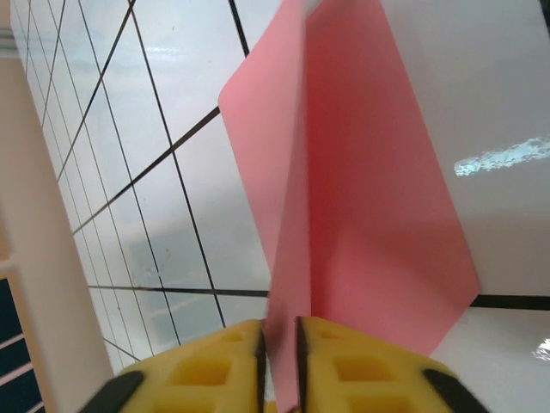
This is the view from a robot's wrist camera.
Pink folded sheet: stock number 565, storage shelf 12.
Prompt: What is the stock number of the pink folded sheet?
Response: 565

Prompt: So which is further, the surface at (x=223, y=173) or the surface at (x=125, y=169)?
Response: the surface at (x=125, y=169)

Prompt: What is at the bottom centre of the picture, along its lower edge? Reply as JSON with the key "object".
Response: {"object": "yellow gripper fingers"}

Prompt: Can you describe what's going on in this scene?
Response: A yellow gripper reaches toward a folded pinkish-red sheet that looks like paper or card. The sheet rests on a glossy, pale tiled surface with dark lines between the tiles, and light reflects off it at the right. A beige wall-like area with something dark and framed shows at the left.

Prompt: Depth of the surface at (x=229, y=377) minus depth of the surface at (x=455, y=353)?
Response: -4.7 centimetres

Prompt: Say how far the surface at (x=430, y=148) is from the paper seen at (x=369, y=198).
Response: 2.6 centimetres

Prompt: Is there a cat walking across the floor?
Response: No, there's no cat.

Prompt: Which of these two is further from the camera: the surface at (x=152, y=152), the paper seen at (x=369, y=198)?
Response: the surface at (x=152, y=152)

